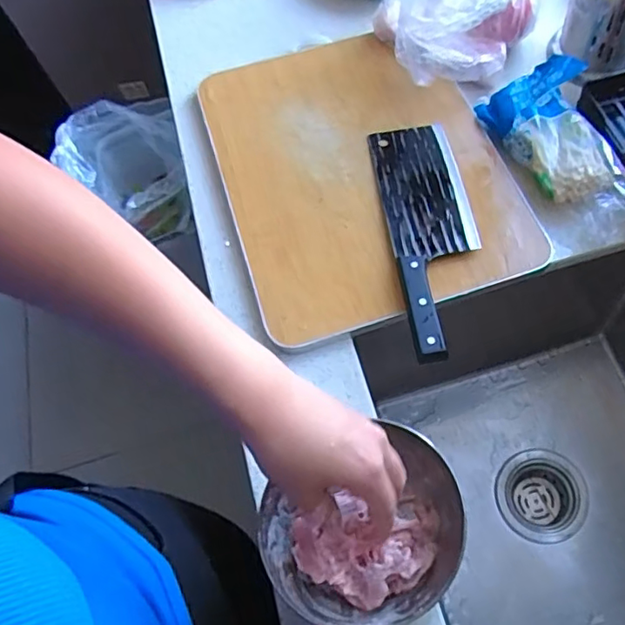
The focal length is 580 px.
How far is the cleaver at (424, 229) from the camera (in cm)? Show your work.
Endpoints: (392, 131), (446, 355)
True size ≈ 23.6 cm
Size in pixels = √((446 - 392)² + (355 - 131)²) = 230 px
Distance = focal length × true size / size in pixels = 580 × 23.6 / 230 = 59.5 cm
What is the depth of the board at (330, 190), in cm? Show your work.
Endpoints: (242, 255), (510, 170)
True size ≈ 31.7 cm
Size in pixels = √((510 - 242)² + (255 - 170)²) = 281 px
Distance = focal length × true size / size in pixels = 580 × 31.7 / 281 = 65.4 cm
